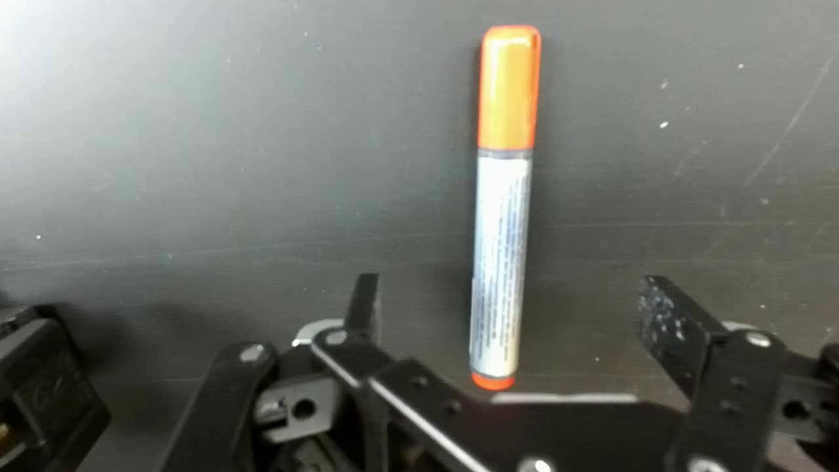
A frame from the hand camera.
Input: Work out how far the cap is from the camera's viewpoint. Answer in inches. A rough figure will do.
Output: 6
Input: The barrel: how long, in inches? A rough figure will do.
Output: 5
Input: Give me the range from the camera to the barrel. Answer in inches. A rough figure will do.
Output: 7
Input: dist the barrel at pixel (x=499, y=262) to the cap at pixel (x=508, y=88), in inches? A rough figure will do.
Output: 2
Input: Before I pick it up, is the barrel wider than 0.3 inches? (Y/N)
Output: Y
